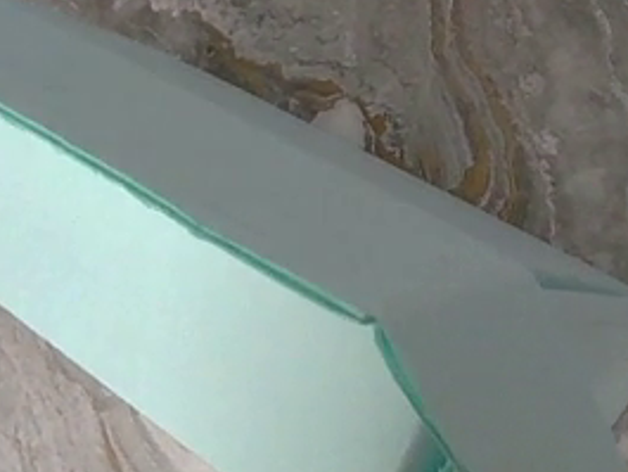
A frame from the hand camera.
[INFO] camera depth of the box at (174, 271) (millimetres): 129
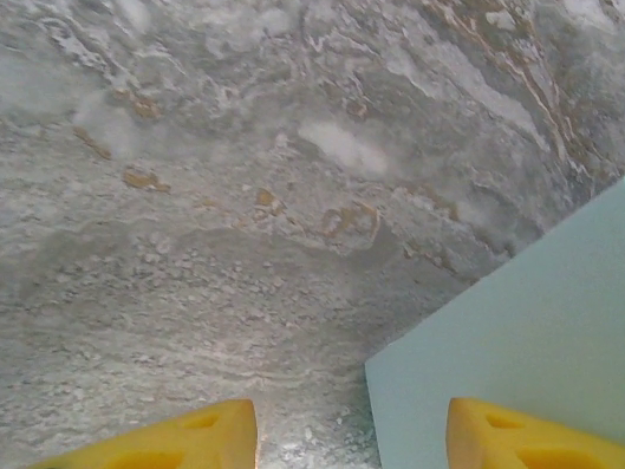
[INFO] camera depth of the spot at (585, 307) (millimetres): 75
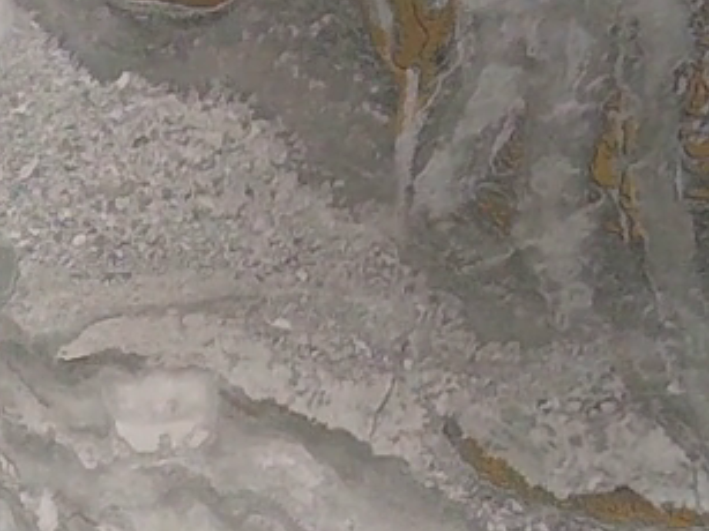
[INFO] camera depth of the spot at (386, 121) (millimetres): 151
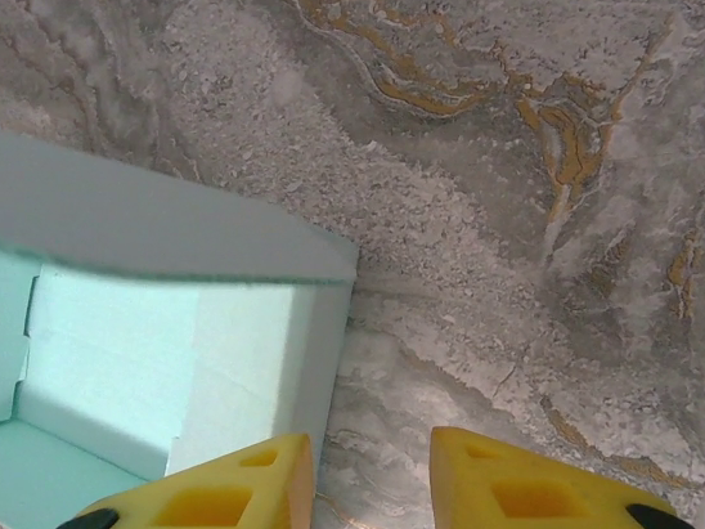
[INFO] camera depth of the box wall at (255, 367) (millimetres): 133
